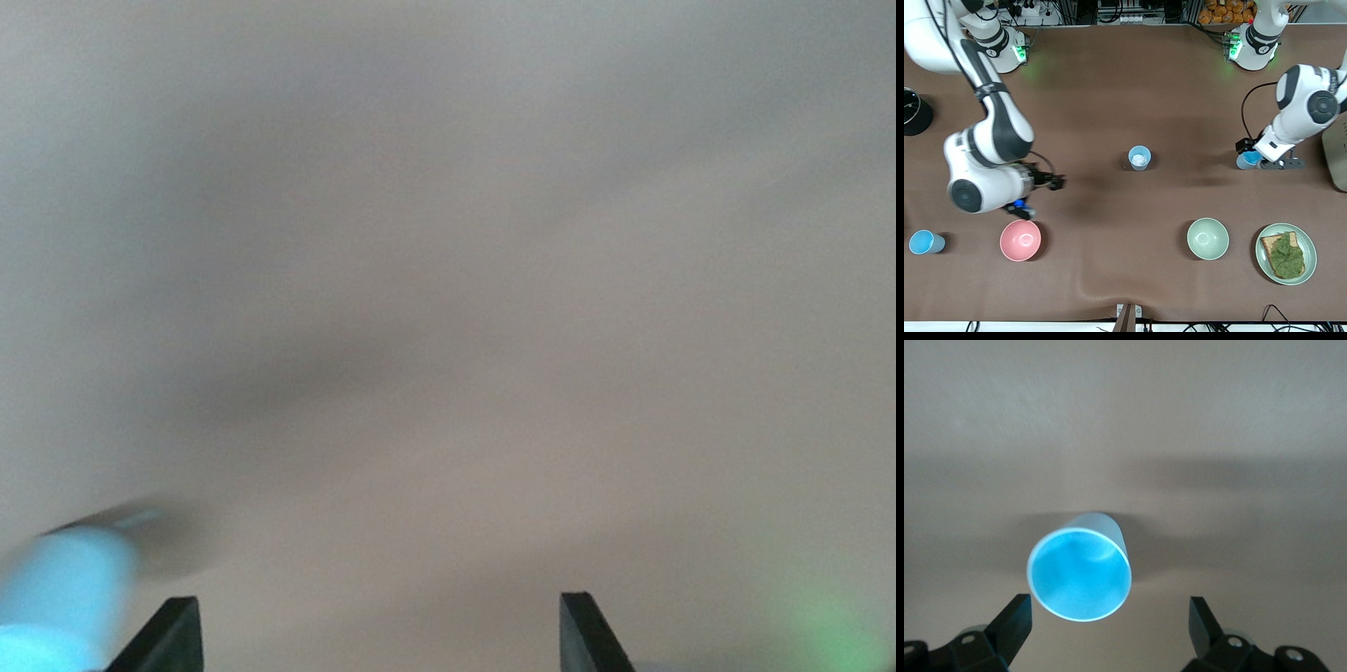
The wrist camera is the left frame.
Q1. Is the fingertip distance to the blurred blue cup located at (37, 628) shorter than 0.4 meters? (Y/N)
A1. Y

